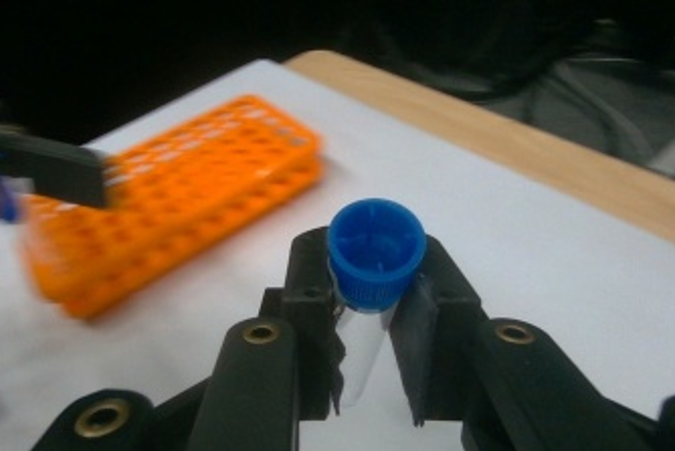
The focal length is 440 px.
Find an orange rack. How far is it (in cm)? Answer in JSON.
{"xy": [213, 172], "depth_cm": 35.8}
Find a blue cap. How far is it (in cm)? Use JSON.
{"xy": [393, 231], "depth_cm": 8.0}
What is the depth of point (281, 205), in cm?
39.2
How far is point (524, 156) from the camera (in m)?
0.43
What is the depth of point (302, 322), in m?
0.07
